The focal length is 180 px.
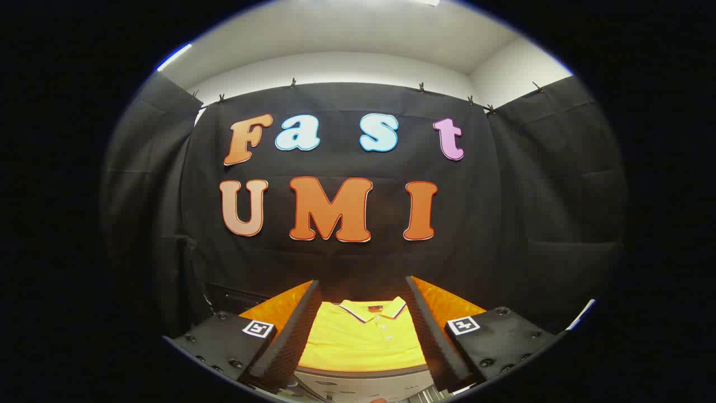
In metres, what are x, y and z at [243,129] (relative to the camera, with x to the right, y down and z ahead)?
(-0.693, -0.501, 0.779)

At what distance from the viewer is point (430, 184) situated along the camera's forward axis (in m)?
0.865

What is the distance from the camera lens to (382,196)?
2.719 feet

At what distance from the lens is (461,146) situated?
36.39 inches

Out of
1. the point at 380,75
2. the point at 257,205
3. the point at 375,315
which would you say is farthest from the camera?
the point at 380,75

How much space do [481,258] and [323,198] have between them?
0.964 meters

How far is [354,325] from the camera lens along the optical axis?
0.336 m

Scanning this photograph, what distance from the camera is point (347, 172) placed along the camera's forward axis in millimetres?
821

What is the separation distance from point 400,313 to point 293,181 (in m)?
0.741

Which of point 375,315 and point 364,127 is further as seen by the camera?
point 364,127

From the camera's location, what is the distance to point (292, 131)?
32.06 inches

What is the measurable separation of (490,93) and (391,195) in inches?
58.12

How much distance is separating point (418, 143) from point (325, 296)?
1.042m

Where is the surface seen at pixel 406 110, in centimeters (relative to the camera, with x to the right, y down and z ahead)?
(25.5, -63.6, 90.6)

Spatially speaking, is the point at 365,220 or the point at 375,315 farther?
the point at 365,220

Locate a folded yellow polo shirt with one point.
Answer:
[362, 342]

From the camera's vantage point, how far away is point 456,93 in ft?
3.400

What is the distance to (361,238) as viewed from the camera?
801mm
